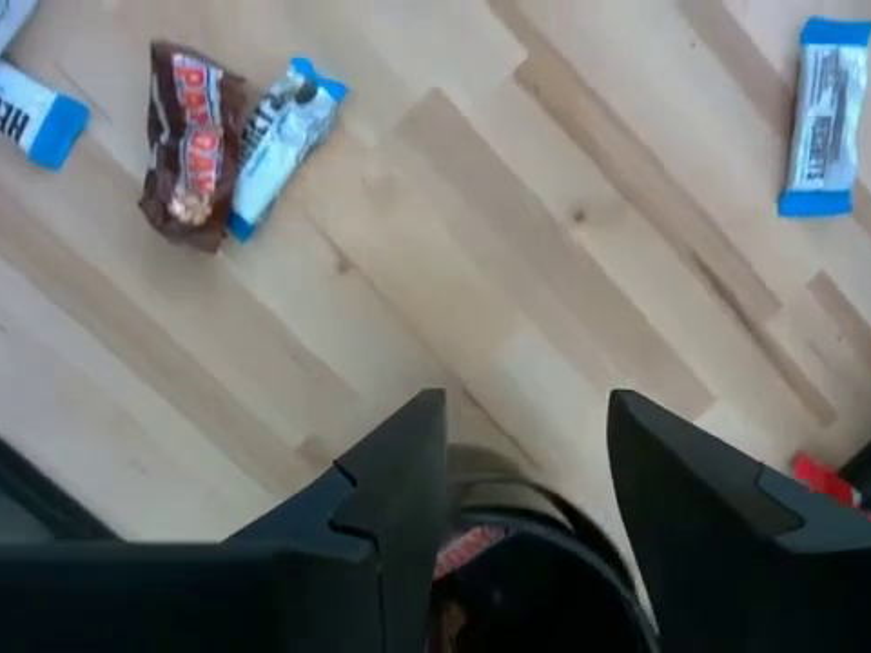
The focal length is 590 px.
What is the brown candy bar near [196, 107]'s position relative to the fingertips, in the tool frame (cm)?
Left 13.5 centimeters, then up 5.3 centimeters, then forward 17.1 centimeters.
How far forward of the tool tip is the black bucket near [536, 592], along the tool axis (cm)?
14.4 centimeters.
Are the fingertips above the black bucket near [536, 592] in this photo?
Yes.
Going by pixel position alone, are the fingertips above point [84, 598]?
Yes.
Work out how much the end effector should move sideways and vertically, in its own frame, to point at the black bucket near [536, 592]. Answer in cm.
Right 1.5 centimeters, then down 18.6 centimeters.
